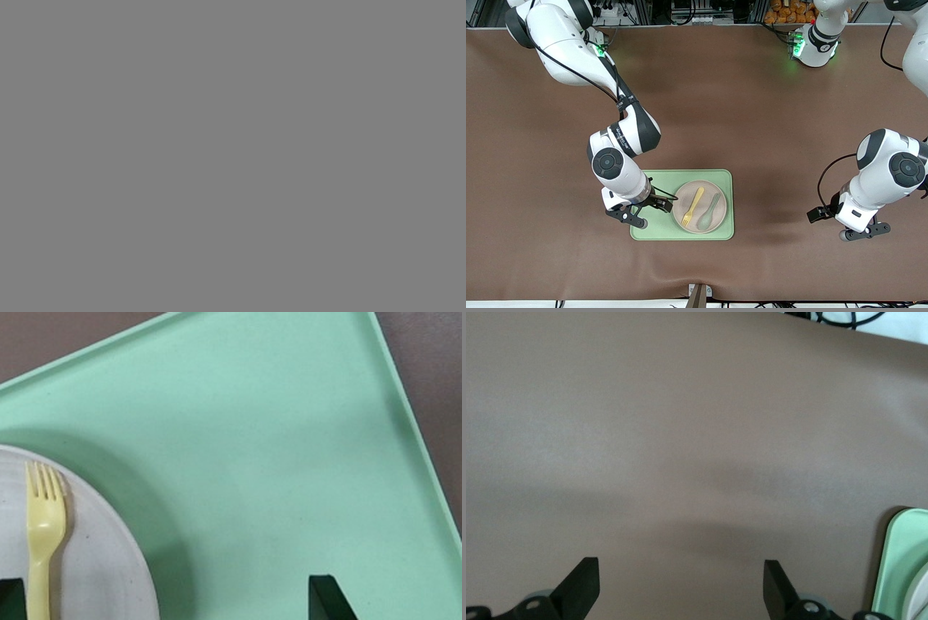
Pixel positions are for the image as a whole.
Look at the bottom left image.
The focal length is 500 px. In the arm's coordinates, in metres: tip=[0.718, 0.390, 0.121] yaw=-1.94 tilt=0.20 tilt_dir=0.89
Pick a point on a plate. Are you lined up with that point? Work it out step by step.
Plate: pixel (96, 588)
Spot straight below the gripper: (218, 499)
Error right in the picture ≈ -0.071 m
Error up in the picture ≈ -0.054 m
Picture right, in the arm's axes = (cos(yaw), sin(yaw)) = (cos(-1.94), sin(-1.94)) = (-0.361, -0.933)
Picture up, in the arm's axes = (-sin(yaw), cos(yaw)) = (0.933, -0.361)
Move = error right × picture right + error up × picture up = -0.071 × (-0.361, -0.933) + (-0.054) × (0.933, -0.361) = (-0.025, 0.086) m
Target = tip + move = (0.718, 0.390) + (-0.025, 0.086) = (0.693, 0.476) m
Distance to move = √((-0.025)² + 0.086²) = 0.090 m
Lined up (within 0.02 m)? 0.090 ≥ 0.02, so no
